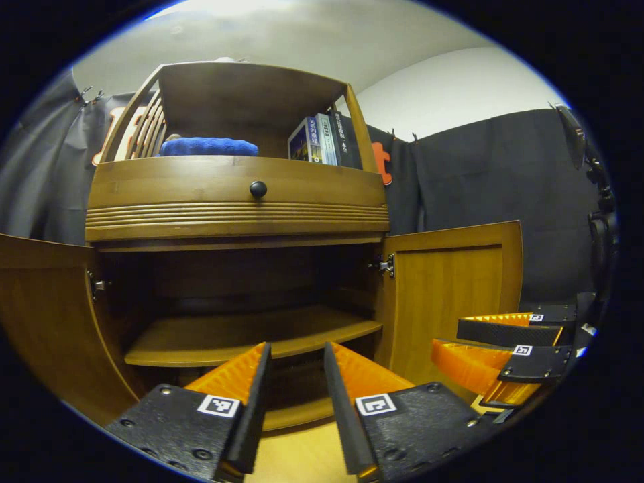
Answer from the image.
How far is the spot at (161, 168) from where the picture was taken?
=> 24.1 centimeters
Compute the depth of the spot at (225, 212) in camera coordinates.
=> 28.6 centimeters
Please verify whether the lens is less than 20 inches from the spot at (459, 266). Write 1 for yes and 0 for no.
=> 1
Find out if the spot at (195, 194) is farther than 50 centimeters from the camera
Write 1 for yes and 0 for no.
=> 0
